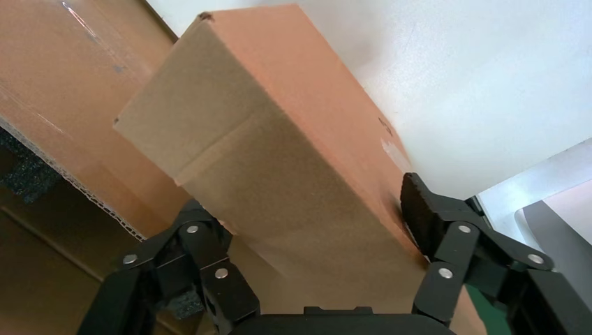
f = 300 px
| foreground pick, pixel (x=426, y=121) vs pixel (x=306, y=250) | pixel (x=306, y=250) |
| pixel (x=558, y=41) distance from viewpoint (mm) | 275 |
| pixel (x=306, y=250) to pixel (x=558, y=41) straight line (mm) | 316 |
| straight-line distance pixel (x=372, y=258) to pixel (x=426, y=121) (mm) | 240 |
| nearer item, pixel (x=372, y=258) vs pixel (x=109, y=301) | pixel (x=109, y=301) |
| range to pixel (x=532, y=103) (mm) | 308 |
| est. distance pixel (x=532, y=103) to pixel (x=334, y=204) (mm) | 312 |
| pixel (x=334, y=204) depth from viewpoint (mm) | 111 |
